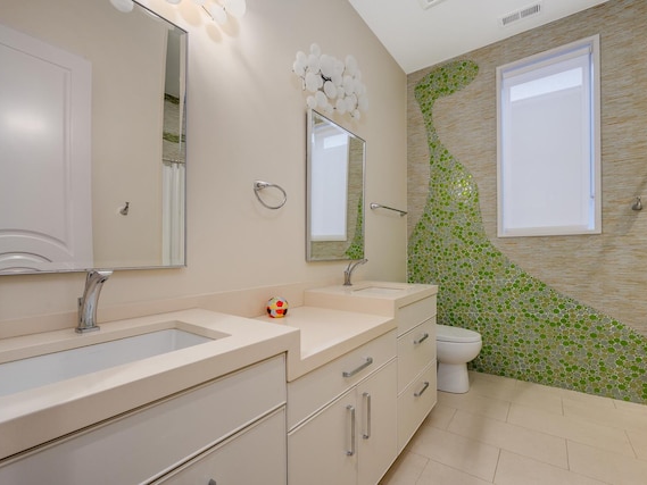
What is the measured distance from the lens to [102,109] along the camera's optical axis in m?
0.97

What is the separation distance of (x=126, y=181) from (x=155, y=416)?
0.75 metres

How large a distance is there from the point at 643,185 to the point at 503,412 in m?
1.69

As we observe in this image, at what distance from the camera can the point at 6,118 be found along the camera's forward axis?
80 cm

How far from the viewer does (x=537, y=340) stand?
2297mm

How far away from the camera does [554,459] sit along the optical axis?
1526mm

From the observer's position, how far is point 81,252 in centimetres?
93

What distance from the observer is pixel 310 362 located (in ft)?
3.00

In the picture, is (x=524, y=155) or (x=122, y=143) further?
(x=524, y=155)

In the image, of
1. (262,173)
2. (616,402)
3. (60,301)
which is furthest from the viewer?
(616,402)

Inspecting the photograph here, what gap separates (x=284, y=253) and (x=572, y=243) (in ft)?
6.69

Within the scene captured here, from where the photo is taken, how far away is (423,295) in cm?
170

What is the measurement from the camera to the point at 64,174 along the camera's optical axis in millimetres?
894

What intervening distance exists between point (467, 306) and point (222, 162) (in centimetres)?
221

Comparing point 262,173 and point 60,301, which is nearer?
point 60,301

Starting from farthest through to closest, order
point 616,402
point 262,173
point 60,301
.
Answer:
point 616,402 > point 262,173 > point 60,301

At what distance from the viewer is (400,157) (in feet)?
9.20

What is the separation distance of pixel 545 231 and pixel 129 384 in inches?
104

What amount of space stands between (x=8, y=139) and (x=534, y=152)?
2.90 metres

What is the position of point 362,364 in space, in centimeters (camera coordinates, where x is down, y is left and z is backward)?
(45, -15, -116)

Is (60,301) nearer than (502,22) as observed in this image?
Yes

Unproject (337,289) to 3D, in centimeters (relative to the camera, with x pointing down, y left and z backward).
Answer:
(27, -8, -178)

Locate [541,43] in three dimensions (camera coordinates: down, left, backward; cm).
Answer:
(-148, -163, -229)
